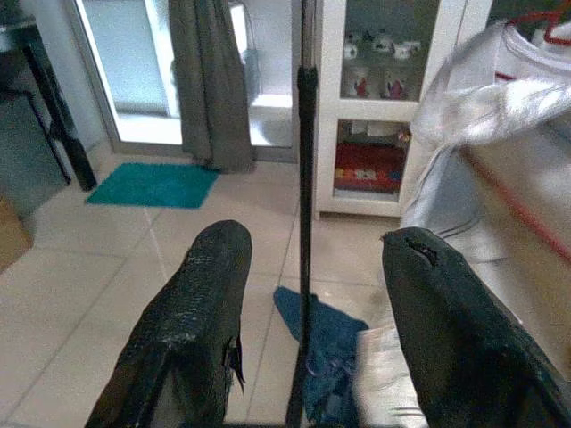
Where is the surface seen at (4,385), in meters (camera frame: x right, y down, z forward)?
(-0.702, 0.422, 0.882)

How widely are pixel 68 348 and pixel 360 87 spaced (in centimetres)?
111.0

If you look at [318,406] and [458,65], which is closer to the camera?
[458,65]

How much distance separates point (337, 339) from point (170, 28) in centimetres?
118.1

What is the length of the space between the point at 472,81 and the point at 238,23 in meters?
1.057

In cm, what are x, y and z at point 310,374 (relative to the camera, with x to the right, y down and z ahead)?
(5.2, 39.3, 87.9)

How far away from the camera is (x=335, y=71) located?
104.8 centimetres

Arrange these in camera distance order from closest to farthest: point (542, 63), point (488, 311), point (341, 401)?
point (488, 311)
point (542, 63)
point (341, 401)

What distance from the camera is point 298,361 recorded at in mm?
914

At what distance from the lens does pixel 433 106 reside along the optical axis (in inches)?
24.36

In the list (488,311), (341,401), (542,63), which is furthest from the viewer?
(341,401)

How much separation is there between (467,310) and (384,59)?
44.78 inches

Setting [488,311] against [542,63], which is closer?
[488,311]

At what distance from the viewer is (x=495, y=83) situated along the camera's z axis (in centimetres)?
52.4

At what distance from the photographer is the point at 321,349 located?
3.004 feet

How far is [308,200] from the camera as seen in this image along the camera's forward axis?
652 mm

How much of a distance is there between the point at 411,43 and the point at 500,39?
584mm

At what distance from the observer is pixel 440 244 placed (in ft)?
0.271

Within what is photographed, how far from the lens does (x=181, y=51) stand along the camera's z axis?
1.300 metres

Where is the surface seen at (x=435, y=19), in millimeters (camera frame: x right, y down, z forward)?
(378, -506, 926)

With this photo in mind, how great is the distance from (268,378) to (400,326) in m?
0.891

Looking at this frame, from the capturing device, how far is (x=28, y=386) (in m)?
0.878

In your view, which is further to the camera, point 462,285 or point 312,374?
point 312,374
